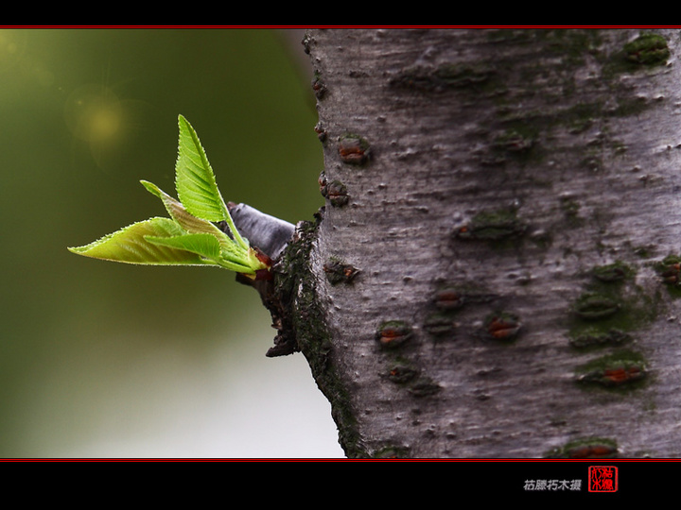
> How wide is the green sprout at (183, 223), so I know how far to open the claw (mm)? Leave out the unit.
36
